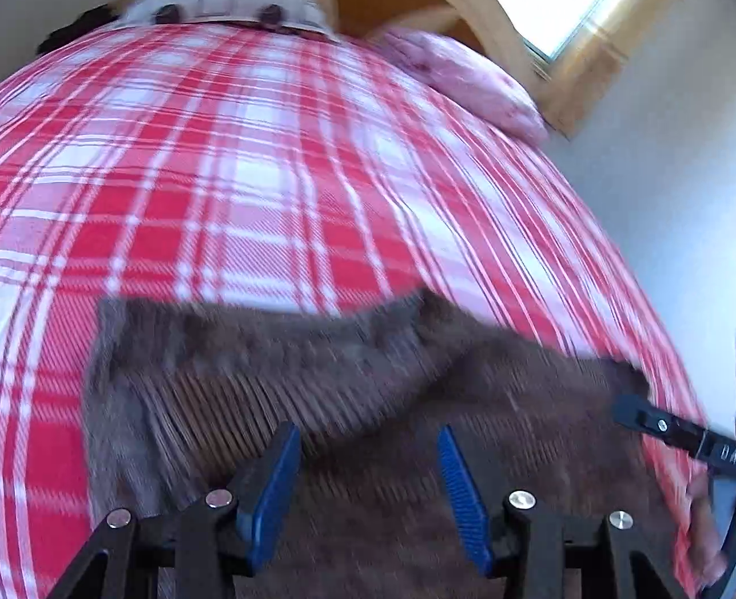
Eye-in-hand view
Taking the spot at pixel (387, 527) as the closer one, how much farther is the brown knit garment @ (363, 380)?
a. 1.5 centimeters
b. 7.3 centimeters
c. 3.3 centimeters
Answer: c.
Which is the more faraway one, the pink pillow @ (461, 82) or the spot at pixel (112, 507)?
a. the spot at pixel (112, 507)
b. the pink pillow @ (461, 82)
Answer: b.
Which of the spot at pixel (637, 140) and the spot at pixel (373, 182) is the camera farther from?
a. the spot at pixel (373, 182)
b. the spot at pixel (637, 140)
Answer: b.
